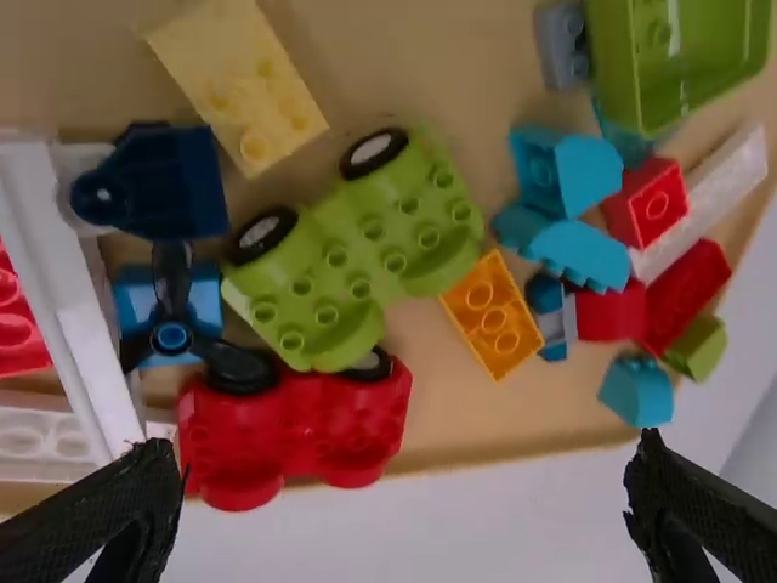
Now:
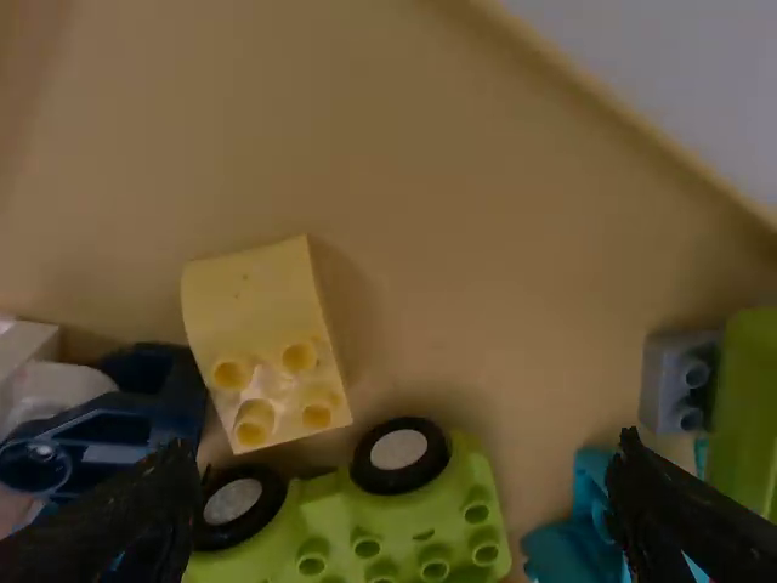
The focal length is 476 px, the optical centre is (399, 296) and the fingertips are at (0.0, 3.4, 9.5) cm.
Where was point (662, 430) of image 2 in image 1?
[562, 82]
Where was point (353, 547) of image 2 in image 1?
[363, 233]
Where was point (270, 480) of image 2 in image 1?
[283, 214]
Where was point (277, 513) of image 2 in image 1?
[296, 224]
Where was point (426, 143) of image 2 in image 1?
out of view
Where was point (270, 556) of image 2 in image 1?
[304, 252]
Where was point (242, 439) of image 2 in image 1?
[249, 156]
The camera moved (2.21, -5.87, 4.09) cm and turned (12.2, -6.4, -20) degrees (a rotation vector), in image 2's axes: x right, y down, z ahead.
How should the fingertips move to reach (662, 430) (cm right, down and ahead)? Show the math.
In image 1: (562, 82)
Lens distortion: small
With the camera's turn undone = (562, 82) rotated by (-12.2, 6.4, 20) degrees = (659, 261)
Disparity in y = 261 − 430 = -169 px
Pixels from centre = 261 − 296 = -35 px
Depth = (focal length × move down − pixels from centre × move ahead) / disparity = (476 × (-5.87) − (-35) × 4.09) / (-169) = (-2794.12 − (-143.15)) / (-169) = -2650.97 / (-169) = 15.7 cm
Right of the camera = (x − centre x) × depth / focal length = (662 − 399) × 15.7 / 476 = 8.7 cm
Down from the camera = (y − centre y) × depth / focal length = (430 − 296) × 15.7 / 476 = 4.4 cm
Offset = (right, down, depth) − fingertips = (8.7, 4.4, 15.7) − (0.0, 3.4, 9.5) = (8.7, 1.0, 6.2) cm
Is that point where the fingertips would close? no
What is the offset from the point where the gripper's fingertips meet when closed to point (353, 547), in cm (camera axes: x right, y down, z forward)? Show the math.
In image 1: (363, 233)
Lens distortion: small
With the camera's turn undone = (363, 233) rotated by (-12.2, 6.4, 20) degrees = (421, 334)
Disparity in y = 334 − 547 = -213 px
Pixels from centre = 334 − 296 = 38 px
Depth = (focal length × move down − pixels from centre × move ahead) / disparity = (476 × (-5.87) − 38 × 4.09) / (-213) = (-2794.12 − 155.42) / (-213) = -2949.54 / (-213) = 13.8 cm
Right of the camera = (x − centre x) × depth / focal length = (353 − 399) × 13.8 / 476 = -1.3 cm
Down from the camera = (y − centre y) × depth / focal length = (547 − 296) × 13.8 / 476 = 7.3 cm
Offset = (right, down, depth) − fingertips = (-1.3, 7.3, 13.8) − (0.0, 3.4, 9.5) = (-1.3, 3.9, 4.3) cm
Is that point where the fingertips would close? no
